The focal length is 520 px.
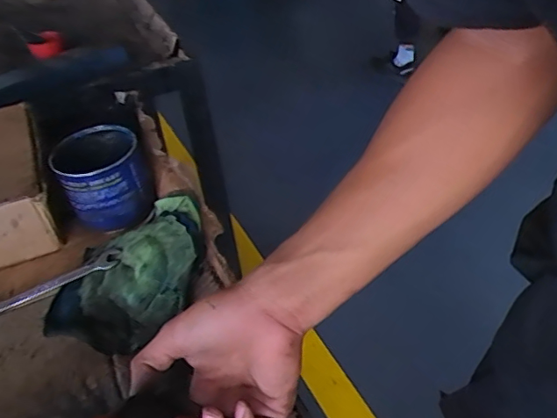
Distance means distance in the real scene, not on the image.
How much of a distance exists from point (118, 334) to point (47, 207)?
0.633 ft

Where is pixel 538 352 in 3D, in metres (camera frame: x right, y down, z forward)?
(0.174, 0.096, 0.348)

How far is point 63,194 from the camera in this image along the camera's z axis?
0.62m

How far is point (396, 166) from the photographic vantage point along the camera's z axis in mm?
360

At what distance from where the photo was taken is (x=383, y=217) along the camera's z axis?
1.184ft

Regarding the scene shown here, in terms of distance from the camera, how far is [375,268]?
37.1 centimetres

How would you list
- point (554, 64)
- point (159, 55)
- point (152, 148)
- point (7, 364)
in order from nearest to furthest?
point (554, 64) < point (7, 364) < point (152, 148) < point (159, 55)

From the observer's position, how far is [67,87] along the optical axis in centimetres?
86.6

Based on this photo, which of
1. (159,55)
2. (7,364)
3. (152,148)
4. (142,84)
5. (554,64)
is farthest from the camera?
(159,55)

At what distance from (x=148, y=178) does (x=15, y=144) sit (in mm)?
187

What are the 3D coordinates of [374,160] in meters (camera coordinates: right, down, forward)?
(0.068, -0.034, 0.370)

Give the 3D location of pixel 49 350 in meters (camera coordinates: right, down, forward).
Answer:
(-0.226, 0.140, 0.522)

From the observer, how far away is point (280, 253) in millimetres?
385

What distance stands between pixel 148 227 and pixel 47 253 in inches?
6.15

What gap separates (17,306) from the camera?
0.56 meters

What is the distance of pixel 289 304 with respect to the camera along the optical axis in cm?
36.5

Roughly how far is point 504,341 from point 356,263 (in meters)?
0.14

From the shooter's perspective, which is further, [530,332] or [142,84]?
[142,84]

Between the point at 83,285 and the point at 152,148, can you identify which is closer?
the point at 83,285

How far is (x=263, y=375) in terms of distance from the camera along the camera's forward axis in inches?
14.51

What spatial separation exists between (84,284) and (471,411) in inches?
15.46

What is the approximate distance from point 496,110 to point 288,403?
253 mm

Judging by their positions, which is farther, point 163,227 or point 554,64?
point 163,227
